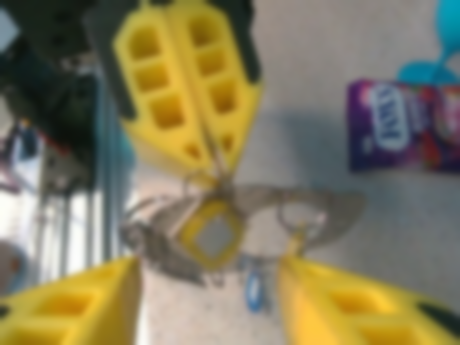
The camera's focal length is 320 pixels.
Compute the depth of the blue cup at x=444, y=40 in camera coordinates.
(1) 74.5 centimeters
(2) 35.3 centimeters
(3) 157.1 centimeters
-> 2
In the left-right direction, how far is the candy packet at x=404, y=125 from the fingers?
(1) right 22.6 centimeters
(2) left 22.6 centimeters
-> 1
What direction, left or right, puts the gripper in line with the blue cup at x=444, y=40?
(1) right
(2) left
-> 1
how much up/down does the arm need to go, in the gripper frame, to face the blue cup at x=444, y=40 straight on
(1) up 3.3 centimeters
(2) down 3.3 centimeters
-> 1
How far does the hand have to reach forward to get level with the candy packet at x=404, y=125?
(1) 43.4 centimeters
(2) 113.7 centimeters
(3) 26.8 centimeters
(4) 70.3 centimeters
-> 3
